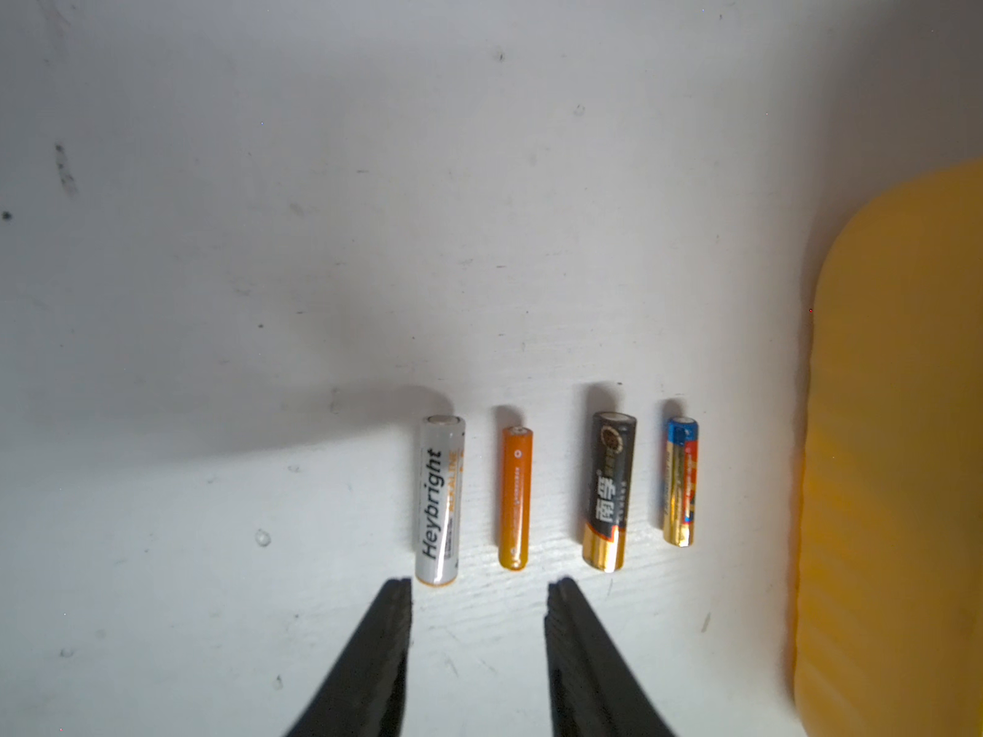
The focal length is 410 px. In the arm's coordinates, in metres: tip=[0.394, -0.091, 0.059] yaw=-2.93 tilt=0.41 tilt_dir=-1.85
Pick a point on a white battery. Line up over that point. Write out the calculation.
White battery: at (440, 474)
Going straight down, the gripper lands at: (461, 522)
Error right in the image ≈ -0.007 m
Error up in the image ≈ 0.015 m
Image right, in the arm's axes = (cos(yaw), sin(yaw)) = (cos(-2.93), sin(-2.93)) = (-0.978, -0.210)
Image up, in the arm's axes = (-sin(yaw), cos(yaw)) = (0.210, -0.978)
Move = error right × image right + error up × image up = -0.007 × (-0.978, -0.210) + 0.015 × (0.210, -0.978) = (0.010, -0.013) m
New position = tip + move = (0.394, -0.091) + (0.010, -0.013) = (0.404, -0.104) m
Distance to move = √(0.010² + (-0.013)²) = 0.016 m
Lined up to begin with (within 0.02 m)? 0.016 < 0.02, so yes
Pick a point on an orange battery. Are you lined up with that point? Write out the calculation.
Orange battery: at (518, 436)
Going straight down, the gripper lands at: (461, 522)
Error right in the image ≈ 0.018 m
Error up in the image ≈ 0.024 m
Image right, in the arm's axes = (cos(yaw), sin(yaw)) = (cos(-2.93), sin(-2.93)) = (-0.978, -0.210)
Image up, in the arm's axes = (-sin(yaw), cos(yaw)) = (0.210, -0.978)
Move = error right × image right + error up × image up = 0.018 × (-0.978, -0.210) + 0.024 × (0.210, -0.978) = (-0.013, -0.027) m
New position = tip + move = (0.394, -0.091) + (-0.013, -0.027) = (0.381, -0.118) m
Distance to move = √((-0.013)² + (-0.027)²) = 0.030 m
Lined up (within 0.02 m)? 0.030 ≥ 0.02, so no
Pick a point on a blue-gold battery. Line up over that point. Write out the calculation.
Blue-gold battery: at (682, 428)
Going straight down, the gripper lands at: (461, 522)
Error right in the image ≈ 0.077 m
Error up in the image ≈ 0.023 m
Image right, in the arm's axes = (cos(yaw), sin(yaw)) = (cos(-2.93), sin(-2.93)) = (-0.978, -0.210)
Image up, in the arm's axes = (-sin(yaw), cos(yaw)) = (0.210, -0.978)
Move = error right × image right + error up × image up = 0.077 × (-0.978, -0.210) + 0.023 × (0.210, -0.978) = (-0.070, -0.039) m
New position = tip + move = (0.394, -0.091) + (-0.070, -0.039) = (0.324, -0.130) m
Distance to move = √((-0.070)² + (-0.039)²) = 0.080 m
Lined up to begin with (within 0.02 m)? 0.080 ≥ 0.02, so no
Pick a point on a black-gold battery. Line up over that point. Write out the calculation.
Black-gold battery: at (612, 443)
Going straight down, the gripper lands at: (461, 522)
Error right in the image ≈ 0.049 m
Error up in the image ≈ 0.021 m
Image right, in the arm's axes = (cos(yaw), sin(yaw)) = (cos(-2.93), sin(-2.93)) = (-0.978, -0.210)
Image up, in the arm's axes = (-sin(yaw), cos(yaw)) = (0.210, -0.978)
Move = error right × image right + error up × image up = 0.049 × (-0.978, -0.210) + 0.021 × (0.210, -0.978) = (-0.044, -0.031) m
New position = tip + move = (0.394, -0.091) + (-0.044, -0.031) = (0.350, -0.122) m
Distance to move = √((-0.044)² + (-0.031)²) = 0.054 m
Lined up to begin with (within 0.02 m)? 0.054 ≥ 0.02, so no
